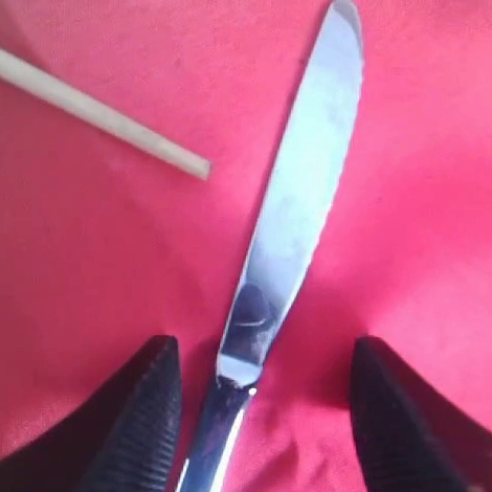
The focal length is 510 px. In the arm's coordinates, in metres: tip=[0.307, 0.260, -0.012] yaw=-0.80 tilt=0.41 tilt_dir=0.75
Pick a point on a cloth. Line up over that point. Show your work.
Cloth: pixel (75, 248)
Going straight down, the gripper lands at: (261, 365)
Error right in the picture ≈ -0.046 m
Error up in the picture ≈ 0.028 m
Picture right, in the arm's axes = (cos(yaw), sin(yaw)) = (cos(-0.80), sin(-0.80)) = (0.697, -0.717)
Picture up, in the arm's axes = (-sin(yaw), cos(yaw)) = (0.717, 0.697)
Move = error right * picture right + error up * picture up = -0.046 * (0.697, -0.717) + 0.028 * (0.717, 0.697) = (-0.012, 0.052) m
New position = tip + move = (0.307, 0.260) + (-0.012, 0.052) = (0.295, 0.312) m
Length of the move = sqrt((-0.012)^2 + 0.052^2) = 0.053 m
Lined up to begin with (within 0.02 m)? 0.053 >= 0.02, so no
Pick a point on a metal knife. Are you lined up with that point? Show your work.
Metal knife: pixel (318, 133)
Going straight down, the gripper lands at: (261, 365)
Error right in the picture ≈ 0.013 m
Error up in the picture ≈ 0.057 m
Picture right, in the arm's axes = (cos(yaw), sin(yaw)) = (cos(-0.80), sin(-0.80)) = (0.697, -0.717)
Picture up, in the arm's axes = (-sin(yaw), cos(yaw)) = (0.717, 0.697)
Move = error right * picture right + error up * picture up = 0.013 * (0.697, -0.717) + 0.057 * (0.717, 0.697) = (0.050, 0.030) m
New position = tip + move = (0.307, 0.260) + (0.050, 0.030) = (0.357, 0.290) m
Length of the move = sqrt(0.050^2 + 0.030^2) = 0.058 m
Lined up (within 0.02 m)? 0.058 >= 0.02, so no
